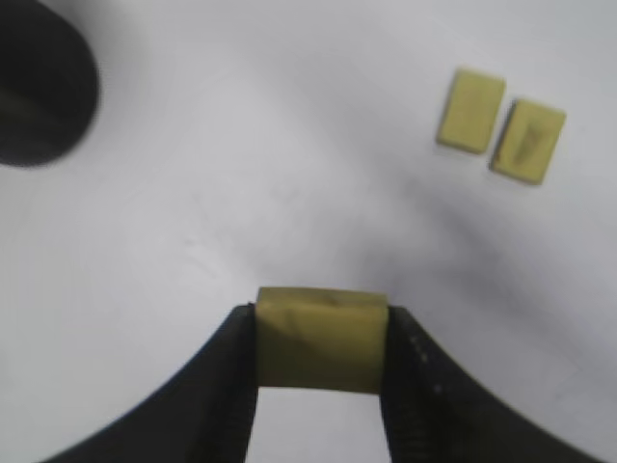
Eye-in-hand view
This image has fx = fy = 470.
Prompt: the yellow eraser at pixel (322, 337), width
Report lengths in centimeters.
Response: 2.9

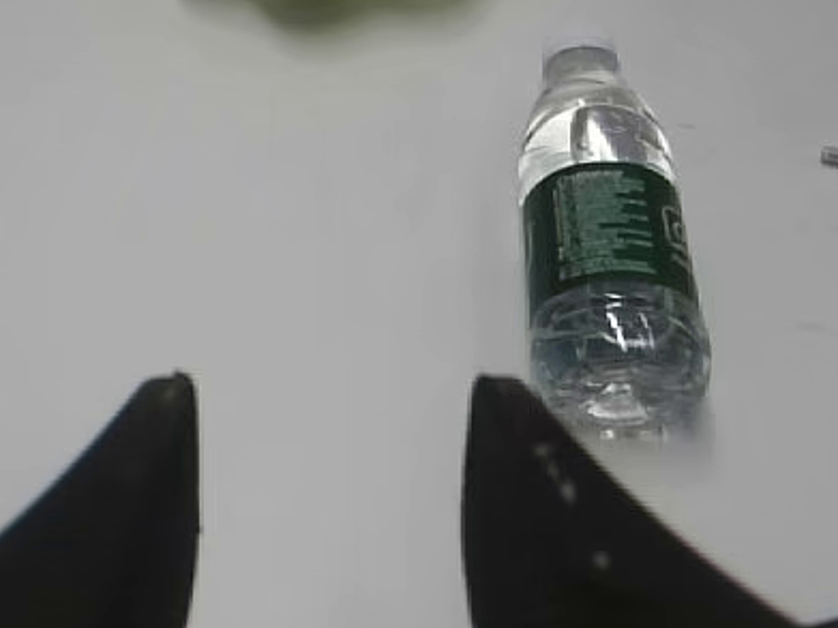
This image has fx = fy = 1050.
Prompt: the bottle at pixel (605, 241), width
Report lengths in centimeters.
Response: 5.6

